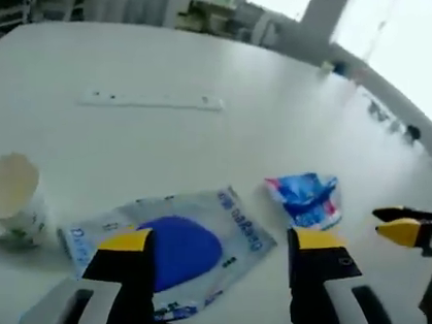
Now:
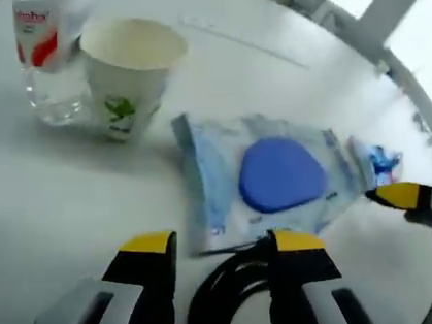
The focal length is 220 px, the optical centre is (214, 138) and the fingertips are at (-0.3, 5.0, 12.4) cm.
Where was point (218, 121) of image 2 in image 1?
[95, 220]
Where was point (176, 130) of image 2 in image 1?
[60, 241]
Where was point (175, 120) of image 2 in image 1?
[58, 232]
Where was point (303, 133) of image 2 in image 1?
[192, 203]
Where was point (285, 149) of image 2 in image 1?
[170, 227]
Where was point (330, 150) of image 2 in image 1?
[227, 211]
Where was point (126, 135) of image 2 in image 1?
[33, 244]
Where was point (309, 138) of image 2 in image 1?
[200, 207]
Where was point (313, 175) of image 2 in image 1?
[205, 246]
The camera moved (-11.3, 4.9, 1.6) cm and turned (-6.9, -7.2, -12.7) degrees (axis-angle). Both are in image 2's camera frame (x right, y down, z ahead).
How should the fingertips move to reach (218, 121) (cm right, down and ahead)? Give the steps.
Same point in image 1: (95, 220)
Lens distortion: too large to triangulate
Estimated depth ≈ 20.3 cm
Right of the camera = (x − centre x) × depth / focal length = (218 − 214) × 20.3 / 220 = 0.4 cm
Down from the camera = (y − centre y) × depth / focal length = (121 − 138) × 20.3 / 220 = -1.6 cm
From the fingertips = (right, down, depth) − fingertips = (0.4, -1.6, 20.3) − (-0.3, 5.0, 12.4) = (0.7, -6.6, 7.9) cm
Between the fingers? no
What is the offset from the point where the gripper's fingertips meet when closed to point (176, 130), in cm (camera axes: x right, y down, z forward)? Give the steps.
Same point in image 1: (60, 241)
Lens distortion: too large to triangulate
Estimated depth ≈ 16.6 cm
Right of the camera = (x − centre x) × depth / focal length = (176 − 214) × 16.6 / 220 = -2.9 cm
Down from the camera = (y − centre y) × depth / focal length = (130 − 138) × 16.6 / 220 = -0.6 cm
From the fingertips = (right, down, depth) − fingertips = (-2.9, -0.6, 16.6) − (-0.3, 5.0, 12.4) = (-2.6, -5.6, 4.2) cm
Between the fingers? no
